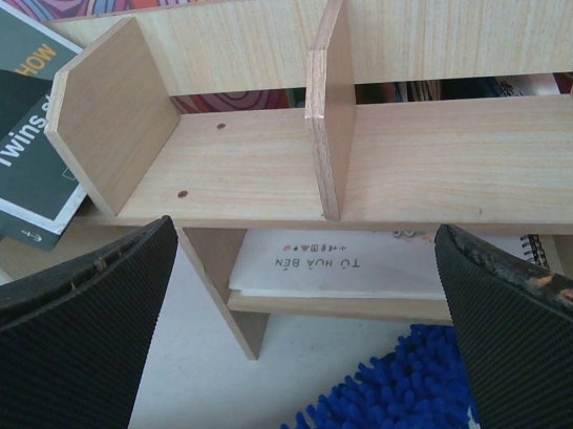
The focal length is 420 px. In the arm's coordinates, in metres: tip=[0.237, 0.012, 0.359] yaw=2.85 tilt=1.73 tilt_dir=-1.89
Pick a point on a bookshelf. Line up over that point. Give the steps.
Bookshelf: pixel (447, 150)
Going straight down, the gripper lands at: (343, 371)
Gap right in the image ≈ 0.092 m
Gap up in the image ≈ 0.160 m
Image right, in the arm's axes = (cos(yaw), sin(yaw)) = (cos(2.85), sin(2.85)) = (-0.958, 0.287)
Image up, in the arm's axes = (-sin(yaw), cos(yaw)) = (-0.287, -0.958)
Move = gap right * image right + gap up * image up = 0.092 * (-0.958, 0.287) + 0.160 * (-0.287, -0.958) = (-0.134, -0.127) m
Goal = tip + move = (0.237, 0.012) + (-0.134, -0.127) = (0.103, -0.115) m
Distance to move = sqrt((-0.134)^2 + (-0.127)^2) = 0.185 m
Lined up to begin with (within 0.02 m)? 0.185 >= 0.02, so no
